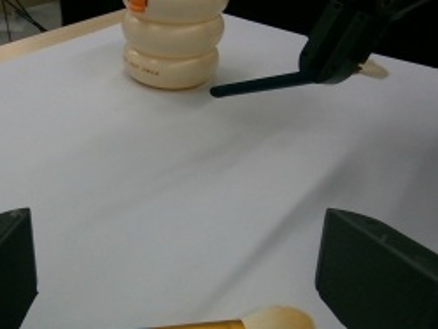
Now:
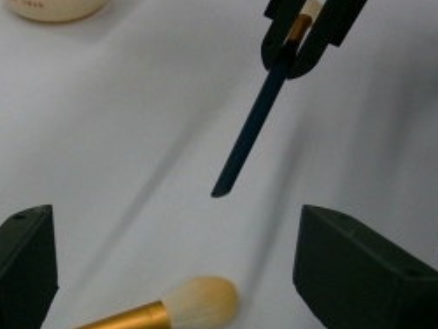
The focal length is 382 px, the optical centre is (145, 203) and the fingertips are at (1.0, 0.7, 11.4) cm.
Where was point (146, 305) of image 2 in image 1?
[227, 321]
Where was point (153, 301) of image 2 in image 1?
[233, 319]
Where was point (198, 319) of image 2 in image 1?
out of view
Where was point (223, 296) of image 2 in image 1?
[300, 325]
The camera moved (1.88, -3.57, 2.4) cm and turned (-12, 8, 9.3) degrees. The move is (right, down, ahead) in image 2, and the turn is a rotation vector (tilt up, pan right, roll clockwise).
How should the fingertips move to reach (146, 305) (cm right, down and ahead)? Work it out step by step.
Match in image 1: (227, 321)
Lens distortion: small
Corrected for the turn = (227, 321) rotated by (12, -8, -9.3) degrees = (181, 227)
Parallax in y = 227 - 305 = -78 px
Pixels from centre = 227 - 203 = 24 px
Depth = (focal length * move down - pixels from centre * move ahead) / parallax = (382 * (-3.57) - 24 * 2.4) / (-78) = (-1363.74 - 57.6) / (-78) = -1421.34 / (-78) = 18.2 cm
Right of the camera = (x - centre x) * depth / focal length = (146 - 145) * 18.2 / 382 = 0.0 cm
Down from the camera = (y - centre y) * depth / focal length = (305 - 203) * 18.2 / 382 = 4.9 cm
Offset = (right, down, depth) - fingertips = (0.0, 4.9, 18.2) - (1.0, 0.7, 11.4) = (-1.0, 4.2, 6.8) cm
Is that point where the fingertips would close? no
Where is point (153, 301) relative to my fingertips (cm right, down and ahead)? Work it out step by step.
Match in image 1: (233, 319)
Lens distortion: small
Corrected for the turn = (233, 319) rotated by (12, -8, -9.3) degrees = (186, 224)
Parallax in y = 224 - 301 = -77 px
Pixels from centre = 224 - 203 = 21 px
Depth = (focal length * move down - pixels from centre * move ahead) / parallax = (382 * (-3.57) - 21 * 2.4) / (-77) = (-1363.74 - 50.4) / (-77) = -1414.14 / (-77) = 18.4 cm
Right of the camera = (x - centre x) * depth / focal length = (153 - 145) * 18.4 / 382 = 0.4 cm
Down from the camera = (y - centre y) * depth / focal length = (301 - 203) * 18.4 / 382 = 4.7 cm
Offset = (right, down, depth) - fingertips = (0.4, 4.7, 18.4) - (1.0, 0.7, 11.4) = (-0.6, 4.0, 7.0) cm
Is that point where the fingertips would close? no
